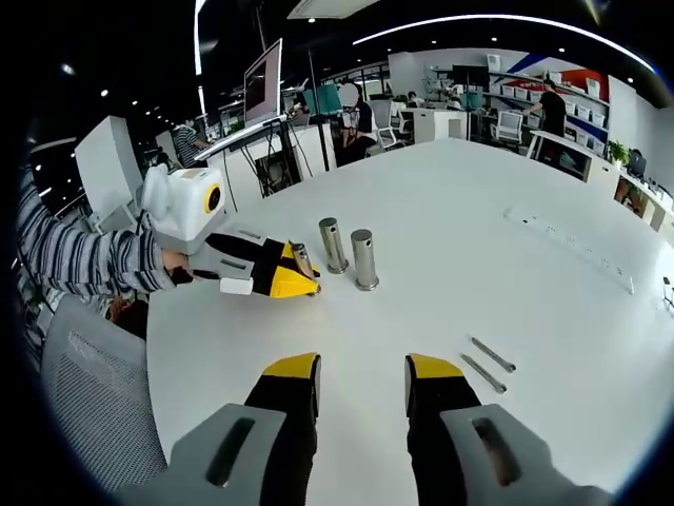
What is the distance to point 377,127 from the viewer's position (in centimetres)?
229.2

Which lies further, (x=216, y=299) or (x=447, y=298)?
(x=216, y=299)

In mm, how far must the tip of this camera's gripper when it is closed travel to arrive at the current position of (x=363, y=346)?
63

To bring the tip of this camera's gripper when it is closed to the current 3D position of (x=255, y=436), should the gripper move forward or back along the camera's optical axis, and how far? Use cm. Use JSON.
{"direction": "back", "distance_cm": 7.9}

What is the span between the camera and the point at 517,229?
0.28 metres

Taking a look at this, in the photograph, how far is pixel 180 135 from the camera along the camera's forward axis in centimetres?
237.5

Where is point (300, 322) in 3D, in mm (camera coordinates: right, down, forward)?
(-50, 64, 214)

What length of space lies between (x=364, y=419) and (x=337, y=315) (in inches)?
4.14

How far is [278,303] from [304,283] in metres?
0.05

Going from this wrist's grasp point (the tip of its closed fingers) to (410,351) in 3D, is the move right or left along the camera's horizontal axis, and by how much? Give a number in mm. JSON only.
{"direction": "right", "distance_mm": 47}

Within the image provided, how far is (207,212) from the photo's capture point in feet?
0.55

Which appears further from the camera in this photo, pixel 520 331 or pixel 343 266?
pixel 343 266

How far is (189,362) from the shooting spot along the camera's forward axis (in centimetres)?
18.0

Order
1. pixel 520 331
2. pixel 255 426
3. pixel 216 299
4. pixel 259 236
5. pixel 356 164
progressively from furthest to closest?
pixel 356 164 → pixel 216 299 → pixel 259 236 → pixel 520 331 → pixel 255 426

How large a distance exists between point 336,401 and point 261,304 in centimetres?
14.1

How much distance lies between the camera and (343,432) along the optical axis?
12.7 cm

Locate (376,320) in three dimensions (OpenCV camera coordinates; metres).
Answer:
(0.025, 0.059, 0.204)

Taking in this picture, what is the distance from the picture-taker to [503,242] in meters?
0.26

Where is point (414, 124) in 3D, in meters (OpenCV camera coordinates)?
(1.040, -2.162, 3.058)

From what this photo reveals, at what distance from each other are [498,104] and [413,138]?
2607mm

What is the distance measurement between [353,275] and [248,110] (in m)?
0.78

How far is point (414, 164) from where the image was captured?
1.785 feet

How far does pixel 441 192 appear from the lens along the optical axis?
397mm

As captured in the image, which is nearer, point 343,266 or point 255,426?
point 255,426

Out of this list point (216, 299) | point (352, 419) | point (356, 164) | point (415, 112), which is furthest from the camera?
point (415, 112)

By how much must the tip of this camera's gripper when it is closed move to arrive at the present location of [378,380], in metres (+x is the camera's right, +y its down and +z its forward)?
(0.019, 0.036, 0.034)

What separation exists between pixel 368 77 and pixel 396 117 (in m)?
2.41
